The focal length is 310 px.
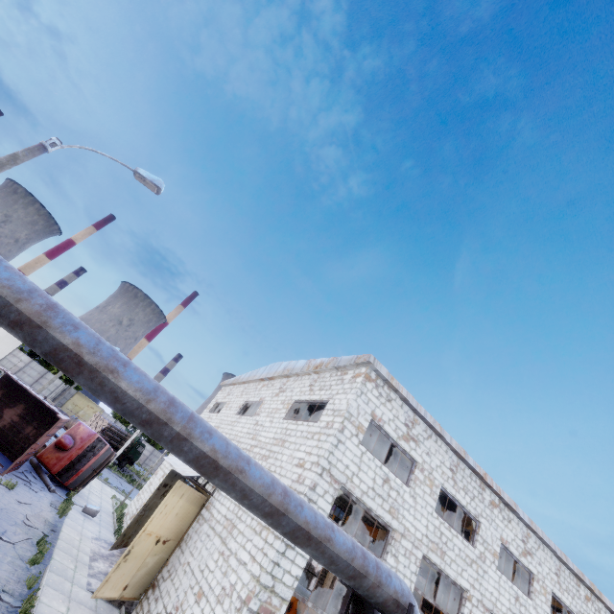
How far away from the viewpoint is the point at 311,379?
49.4 ft

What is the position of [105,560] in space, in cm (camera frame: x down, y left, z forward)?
(1119, 891, 1354)

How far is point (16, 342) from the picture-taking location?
33438mm

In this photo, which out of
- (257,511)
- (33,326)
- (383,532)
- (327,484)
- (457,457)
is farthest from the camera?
(457,457)

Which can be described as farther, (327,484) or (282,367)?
(282,367)

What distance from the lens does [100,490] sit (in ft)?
79.2

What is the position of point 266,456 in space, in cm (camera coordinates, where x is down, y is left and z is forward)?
(620, 169, 1276)

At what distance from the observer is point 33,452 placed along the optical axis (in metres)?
16.5

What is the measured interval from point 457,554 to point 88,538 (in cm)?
1678

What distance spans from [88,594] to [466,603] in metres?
13.8

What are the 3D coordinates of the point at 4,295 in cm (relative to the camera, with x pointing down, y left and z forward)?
(-13, 344, 349)

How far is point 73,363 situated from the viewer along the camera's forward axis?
3697 millimetres

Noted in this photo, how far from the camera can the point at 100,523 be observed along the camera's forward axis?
1775cm

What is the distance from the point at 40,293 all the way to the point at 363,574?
623cm

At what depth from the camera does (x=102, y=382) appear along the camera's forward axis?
12.4 ft

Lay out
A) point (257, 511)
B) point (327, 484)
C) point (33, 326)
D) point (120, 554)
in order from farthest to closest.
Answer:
point (120, 554), point (327, 484), point (257, 511), point (33, 326)

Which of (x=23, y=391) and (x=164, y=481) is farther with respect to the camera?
(x=23, y=391)

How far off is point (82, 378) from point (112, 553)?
16.6 metres

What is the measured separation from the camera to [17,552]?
10266 millimetres

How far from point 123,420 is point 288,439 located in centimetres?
6358

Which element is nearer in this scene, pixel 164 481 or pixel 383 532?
pixel 383 532

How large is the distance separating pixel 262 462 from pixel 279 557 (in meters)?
4.23

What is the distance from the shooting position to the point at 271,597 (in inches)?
322
